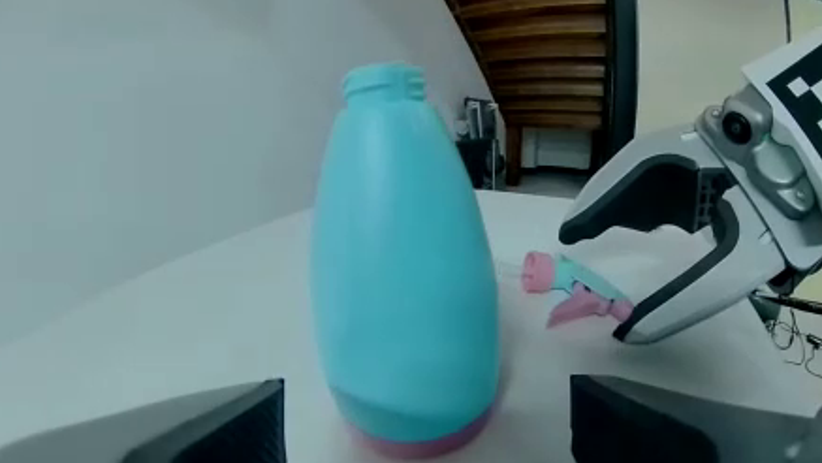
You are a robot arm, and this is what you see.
Tell me the width of the teal spray bottle at x=399, y=277 in the real world.
approximately 64 mm
What is the depth value of the teal spray bottle at x=399, y=277?
approximately 87 mm
